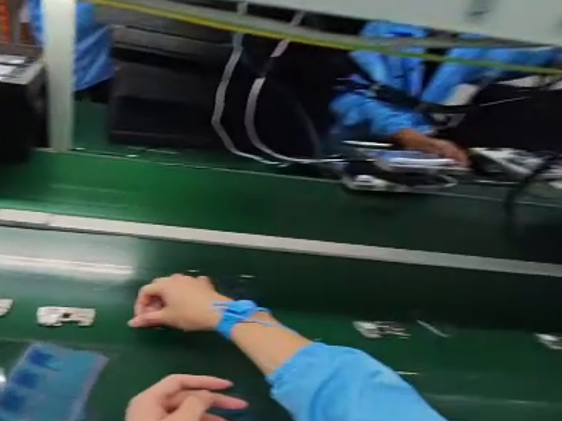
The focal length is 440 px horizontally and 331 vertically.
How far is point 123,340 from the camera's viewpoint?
1.612 feet

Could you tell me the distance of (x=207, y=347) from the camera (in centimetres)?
53.2

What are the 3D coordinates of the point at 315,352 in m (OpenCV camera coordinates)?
(0.036, 0.160, 0.386)

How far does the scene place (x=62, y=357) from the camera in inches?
16.51

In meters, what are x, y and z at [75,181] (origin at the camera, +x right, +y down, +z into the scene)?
(-0.512, -0.118, 1.131)

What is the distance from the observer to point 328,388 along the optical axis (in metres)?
0.341

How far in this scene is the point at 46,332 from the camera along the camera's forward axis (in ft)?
1.506

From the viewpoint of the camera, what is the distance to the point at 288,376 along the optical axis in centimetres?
36.5

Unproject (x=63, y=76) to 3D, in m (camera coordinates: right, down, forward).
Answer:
(-0.391, -0.322, 0.856)

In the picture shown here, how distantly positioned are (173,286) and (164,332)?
0.094 metres

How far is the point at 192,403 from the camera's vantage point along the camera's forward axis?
322 mm

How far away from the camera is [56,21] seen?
31.57 inches

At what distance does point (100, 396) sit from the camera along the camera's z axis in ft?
1.283
